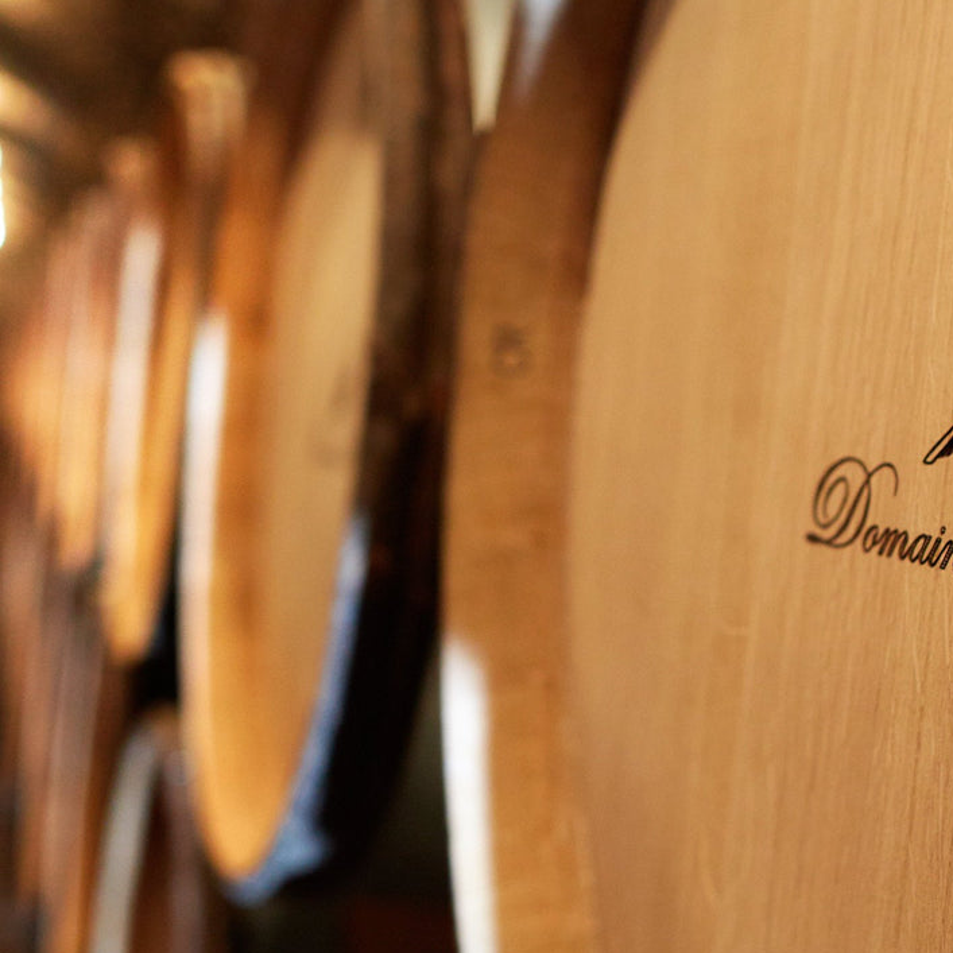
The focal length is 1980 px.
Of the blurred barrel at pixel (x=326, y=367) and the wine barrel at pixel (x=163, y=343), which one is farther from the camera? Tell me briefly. The farther one is the wine barrel.
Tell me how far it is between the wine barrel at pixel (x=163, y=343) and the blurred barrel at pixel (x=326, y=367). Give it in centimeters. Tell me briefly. They're about 63.7 centimetres apart.
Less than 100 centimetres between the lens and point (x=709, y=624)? yes
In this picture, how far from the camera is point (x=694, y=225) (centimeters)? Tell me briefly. Looks like 83.4 centimetres.
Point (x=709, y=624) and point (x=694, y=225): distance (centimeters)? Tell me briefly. They're about 17.0 centimetres apart.
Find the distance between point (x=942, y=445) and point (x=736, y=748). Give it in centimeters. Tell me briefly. It's about 15.8 centimetres.
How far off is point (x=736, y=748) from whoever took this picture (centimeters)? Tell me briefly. Maybe 77.5 centimetres.
